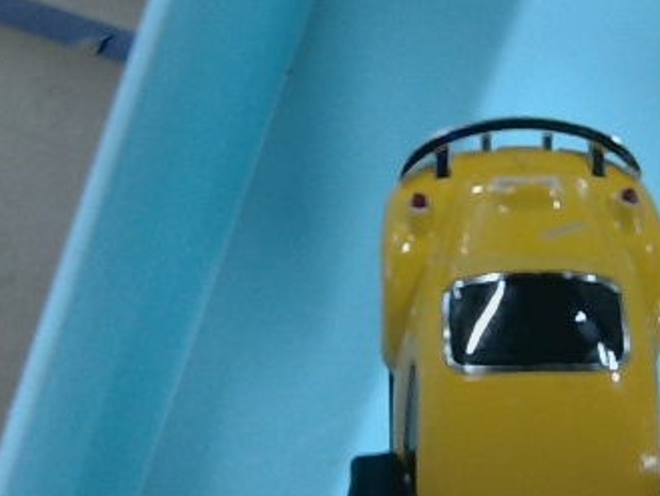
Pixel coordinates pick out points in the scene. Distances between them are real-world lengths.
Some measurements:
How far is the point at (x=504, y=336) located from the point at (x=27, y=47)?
20.8 centimeters
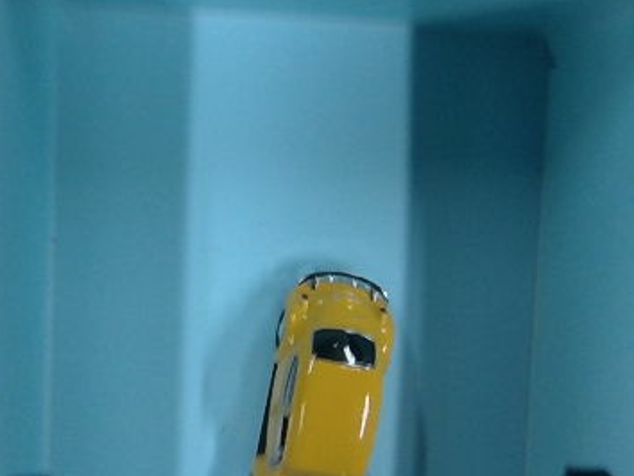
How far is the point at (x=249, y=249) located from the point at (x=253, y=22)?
9.9 centimeters
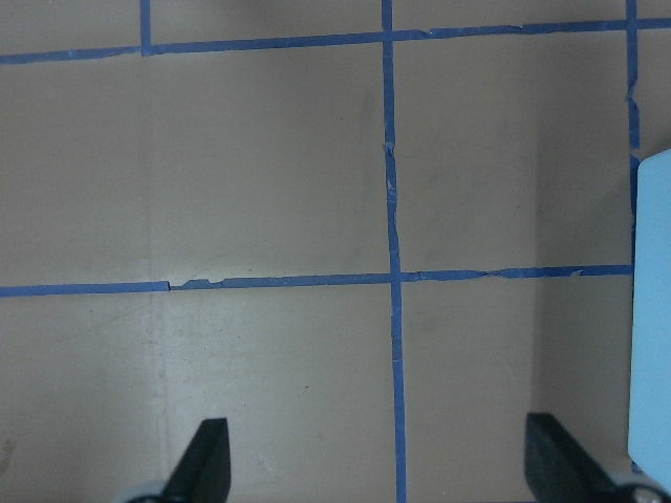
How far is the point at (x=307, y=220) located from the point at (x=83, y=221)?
23.2 centimeters
